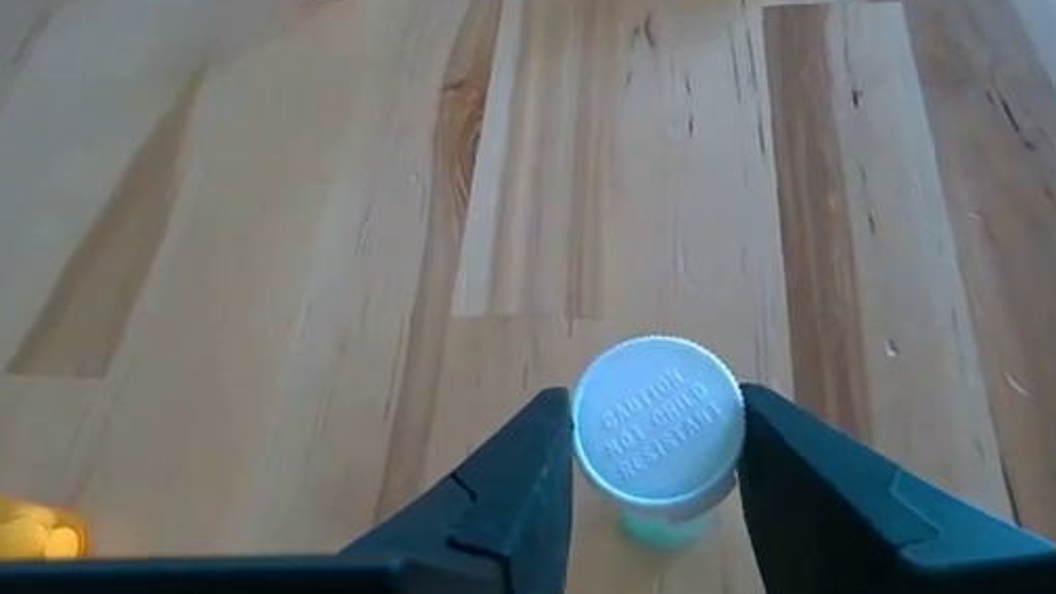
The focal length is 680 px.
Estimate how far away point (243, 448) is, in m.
0.167
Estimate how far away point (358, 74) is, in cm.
22.4
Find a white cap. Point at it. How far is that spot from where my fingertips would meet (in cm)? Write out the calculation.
Where the fingertips would meet: pixel (663, 413), depth ≈ 10.9 cm
White cap: pixel (655, 419), depth ≈ 9.6 cm
Ahead = object depth − fingertip depth = 9.6 − 10.9 = -1.3 cm
Right of the fingertips ≈ -0.2 cm
Down from the fingertips ≈ -0.1 cm
Total distance = √(ahead² + right² + down²) = √((-1.3)² + (-0.2)² + (-0.1)²) = 1.3 cm
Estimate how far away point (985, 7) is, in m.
0.211
